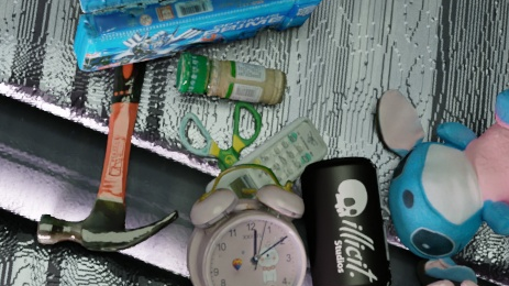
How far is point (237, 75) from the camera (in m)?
1.008
